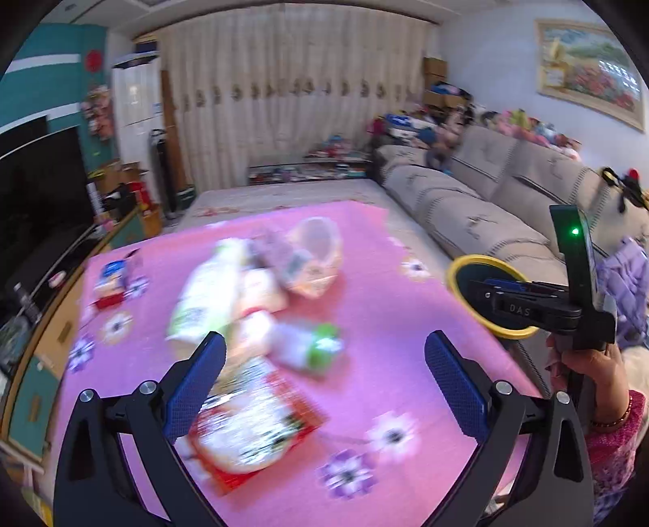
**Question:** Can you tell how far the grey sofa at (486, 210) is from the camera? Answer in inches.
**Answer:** 49 inches from the camera.

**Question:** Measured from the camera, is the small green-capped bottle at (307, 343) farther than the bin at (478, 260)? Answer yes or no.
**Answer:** no

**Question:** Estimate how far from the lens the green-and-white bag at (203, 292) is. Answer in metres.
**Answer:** Around 0.21 metres.

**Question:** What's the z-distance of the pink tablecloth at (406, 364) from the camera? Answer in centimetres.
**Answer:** Roughly 26 centimetres.

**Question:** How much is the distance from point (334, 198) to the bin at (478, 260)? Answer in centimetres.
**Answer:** It's about 170 centimetres.

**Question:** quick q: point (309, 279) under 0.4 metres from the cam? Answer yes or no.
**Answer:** yes

